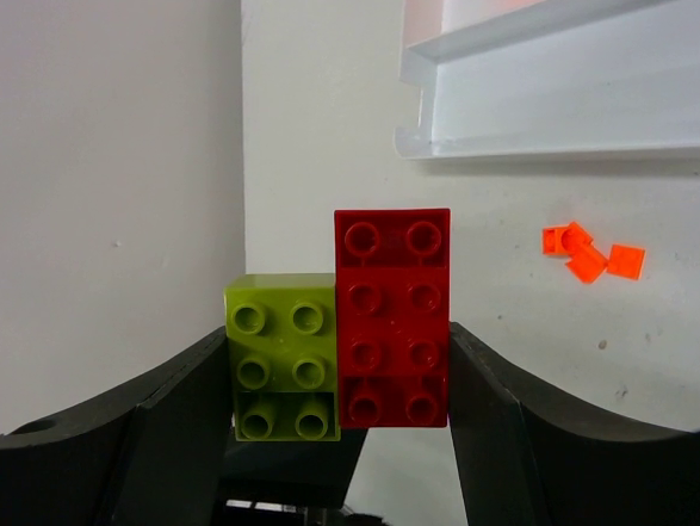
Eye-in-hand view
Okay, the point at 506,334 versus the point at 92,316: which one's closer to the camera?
The point at 506,334.
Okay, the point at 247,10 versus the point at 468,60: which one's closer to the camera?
The point at 468,60.
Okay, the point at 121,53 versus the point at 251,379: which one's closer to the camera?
The point at 251,379.
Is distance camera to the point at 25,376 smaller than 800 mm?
Yes.
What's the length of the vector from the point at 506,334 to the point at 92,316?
574 mm.
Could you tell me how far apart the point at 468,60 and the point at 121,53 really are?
549 mm.
